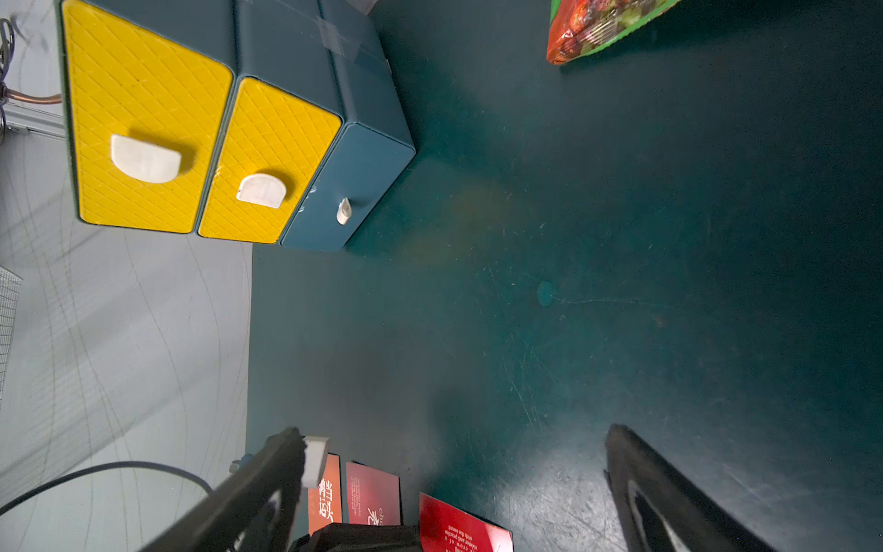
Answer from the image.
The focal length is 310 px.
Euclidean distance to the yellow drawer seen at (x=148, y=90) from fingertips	0.250 metres
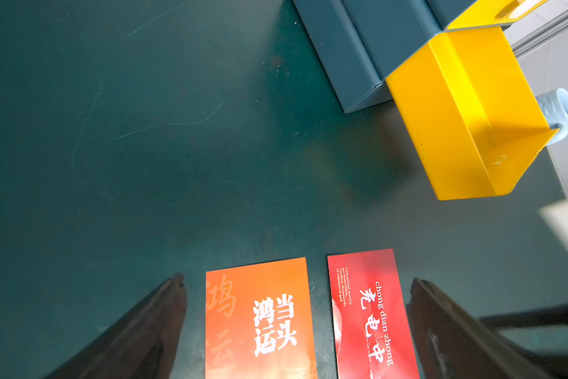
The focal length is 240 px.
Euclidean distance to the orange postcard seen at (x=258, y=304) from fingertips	0.148 metres
